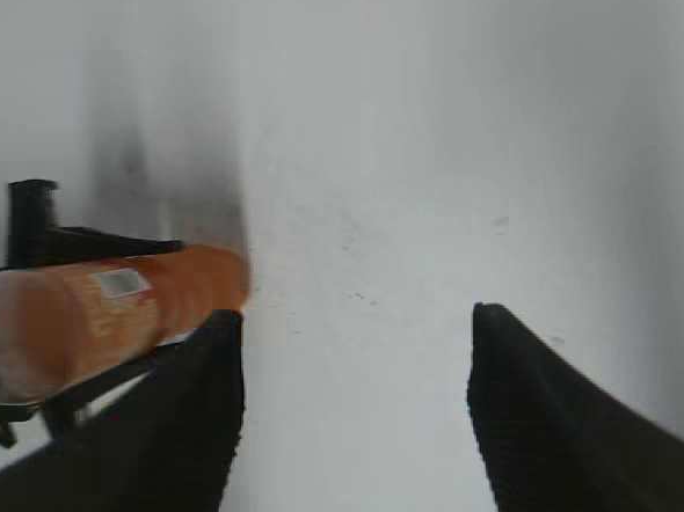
Q1. How far does the bottle at x=118, y=307 sit to either side of the jaws?
A1. Left 11.9 centimeters.

